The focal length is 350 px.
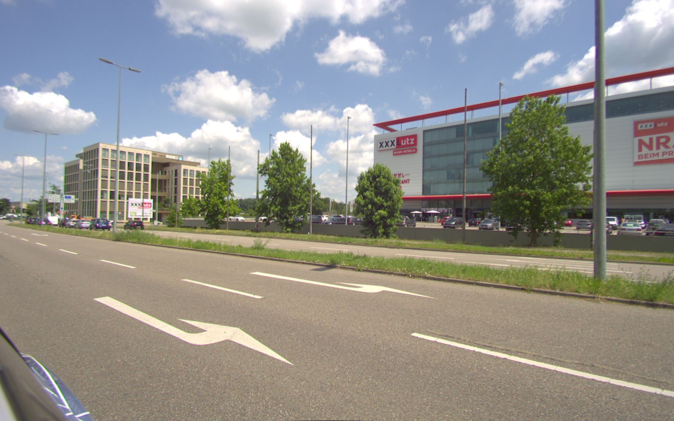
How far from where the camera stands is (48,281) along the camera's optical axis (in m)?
8.14

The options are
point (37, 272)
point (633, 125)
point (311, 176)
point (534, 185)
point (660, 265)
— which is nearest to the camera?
point (37, 272)

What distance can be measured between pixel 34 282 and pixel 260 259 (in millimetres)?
5850

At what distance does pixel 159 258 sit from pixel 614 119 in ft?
272

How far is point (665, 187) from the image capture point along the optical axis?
6179 centimetres

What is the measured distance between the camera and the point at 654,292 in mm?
5637

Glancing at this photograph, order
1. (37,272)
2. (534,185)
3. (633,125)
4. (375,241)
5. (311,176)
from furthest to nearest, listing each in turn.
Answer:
(633,125), (311,176), (375,241), (534,185), (37,272)

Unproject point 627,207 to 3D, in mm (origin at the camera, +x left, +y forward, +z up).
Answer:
(-54924, 65128, 234)

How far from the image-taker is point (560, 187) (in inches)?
838

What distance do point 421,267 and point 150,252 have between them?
466 inches

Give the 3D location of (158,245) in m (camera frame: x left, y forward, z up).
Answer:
(8.68, 17.58, -1.77)

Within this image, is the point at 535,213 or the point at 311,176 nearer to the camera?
the point at 535,213

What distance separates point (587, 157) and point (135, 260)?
983 inches

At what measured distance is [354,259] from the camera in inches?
408

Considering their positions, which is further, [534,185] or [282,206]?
[282,206]

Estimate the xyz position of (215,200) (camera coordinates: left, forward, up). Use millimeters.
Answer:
(16427, 49313, 1169)

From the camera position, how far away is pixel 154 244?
17972mm

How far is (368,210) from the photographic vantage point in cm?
3096

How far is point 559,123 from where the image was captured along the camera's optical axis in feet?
76.5

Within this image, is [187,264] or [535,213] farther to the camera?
[535,213]

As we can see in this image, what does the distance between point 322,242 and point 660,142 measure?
229 ft

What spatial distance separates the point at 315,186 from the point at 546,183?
79.5ft

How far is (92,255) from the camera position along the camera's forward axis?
45.1ft
